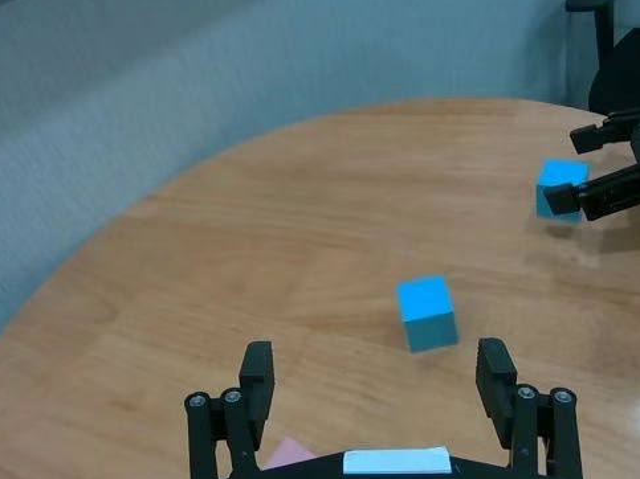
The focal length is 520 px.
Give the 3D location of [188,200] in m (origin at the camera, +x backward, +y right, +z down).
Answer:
(-0.521, -0.130, -0.039)

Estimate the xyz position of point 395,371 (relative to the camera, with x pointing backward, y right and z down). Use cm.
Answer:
(-31.3, 4.6, 7.9)

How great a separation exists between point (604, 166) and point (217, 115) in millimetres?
398

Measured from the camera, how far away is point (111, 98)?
1.623ft

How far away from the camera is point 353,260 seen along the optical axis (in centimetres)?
39.4

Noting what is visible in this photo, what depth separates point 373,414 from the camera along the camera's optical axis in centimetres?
29.7

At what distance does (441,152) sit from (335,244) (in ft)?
0.45

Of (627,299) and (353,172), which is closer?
(627,299)

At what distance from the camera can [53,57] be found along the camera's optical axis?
0.45m

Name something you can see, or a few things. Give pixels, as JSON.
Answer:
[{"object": "pink block", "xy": [285, 455]}]

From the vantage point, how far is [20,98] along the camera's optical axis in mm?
439

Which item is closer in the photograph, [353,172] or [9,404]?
[9,404]

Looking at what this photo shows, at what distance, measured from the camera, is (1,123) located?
436 millimetres

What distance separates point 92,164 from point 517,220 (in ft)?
1.27

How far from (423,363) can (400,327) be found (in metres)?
0.03

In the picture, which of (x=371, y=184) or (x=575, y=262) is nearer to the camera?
(x=575, y=262)

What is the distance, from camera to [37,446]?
346mm

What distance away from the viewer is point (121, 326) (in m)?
0.41
